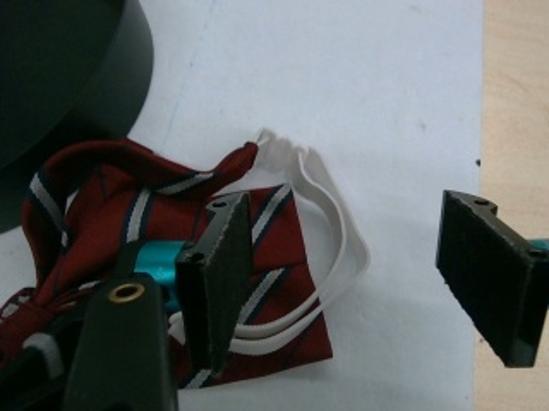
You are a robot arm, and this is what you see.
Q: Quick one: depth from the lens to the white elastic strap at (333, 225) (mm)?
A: 129 millimetres
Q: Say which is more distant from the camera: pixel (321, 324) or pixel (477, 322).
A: pixel (321, 324)
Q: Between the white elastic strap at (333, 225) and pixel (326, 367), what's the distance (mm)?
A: 47 millimetres
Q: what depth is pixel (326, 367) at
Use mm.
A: 118 millimetres
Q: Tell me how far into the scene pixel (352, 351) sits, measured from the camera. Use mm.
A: 119 millimetres
